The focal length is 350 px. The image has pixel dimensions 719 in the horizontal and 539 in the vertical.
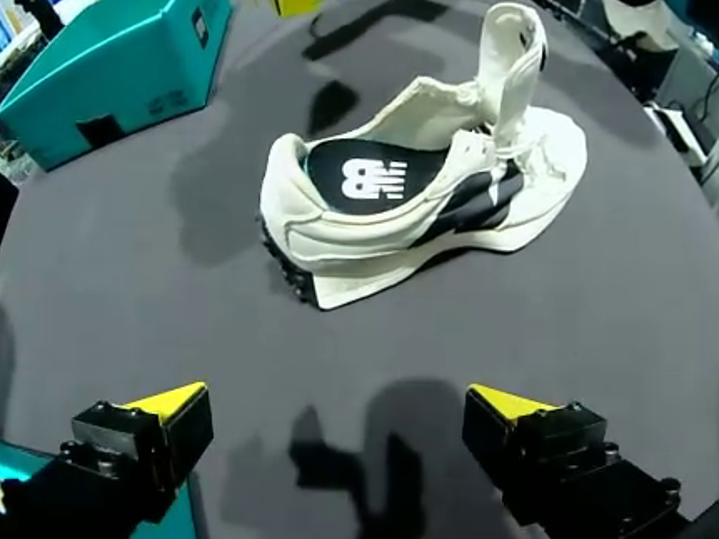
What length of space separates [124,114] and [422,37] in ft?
1.374

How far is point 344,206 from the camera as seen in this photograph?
19.8 cm

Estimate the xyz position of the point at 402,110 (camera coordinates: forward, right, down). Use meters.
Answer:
(0.217, 0.029, -0.105)

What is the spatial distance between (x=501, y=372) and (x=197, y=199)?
0.305 metres

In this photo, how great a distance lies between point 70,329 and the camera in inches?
10.16

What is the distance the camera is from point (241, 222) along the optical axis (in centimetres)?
29.6

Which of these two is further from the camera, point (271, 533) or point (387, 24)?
point (387, 24)

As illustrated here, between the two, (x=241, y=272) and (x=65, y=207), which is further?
(x=65, y=207)

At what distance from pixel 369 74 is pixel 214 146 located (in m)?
0.202

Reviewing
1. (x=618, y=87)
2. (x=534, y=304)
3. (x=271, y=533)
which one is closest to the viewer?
(x=271, y=533)

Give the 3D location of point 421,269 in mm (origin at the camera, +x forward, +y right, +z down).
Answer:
(268, 47, 0)

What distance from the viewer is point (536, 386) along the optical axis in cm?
22.4

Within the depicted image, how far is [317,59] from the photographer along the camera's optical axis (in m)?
0.404

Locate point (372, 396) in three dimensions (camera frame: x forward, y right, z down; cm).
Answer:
(23.0, 0.9, 8.6)

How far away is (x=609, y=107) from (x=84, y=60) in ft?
2.151

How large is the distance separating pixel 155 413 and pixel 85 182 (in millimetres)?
425

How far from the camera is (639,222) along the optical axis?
27.6 cm

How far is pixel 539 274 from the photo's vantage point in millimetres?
261

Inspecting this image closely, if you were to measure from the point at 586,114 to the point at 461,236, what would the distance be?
0.283 m

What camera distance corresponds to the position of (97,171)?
34.8 cm

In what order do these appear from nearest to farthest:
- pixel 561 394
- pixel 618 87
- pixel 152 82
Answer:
pixel 561 394, pixel 152 82, pixel 618 87

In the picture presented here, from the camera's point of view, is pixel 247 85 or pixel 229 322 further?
pixel 247 85

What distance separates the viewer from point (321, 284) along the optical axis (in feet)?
0.795
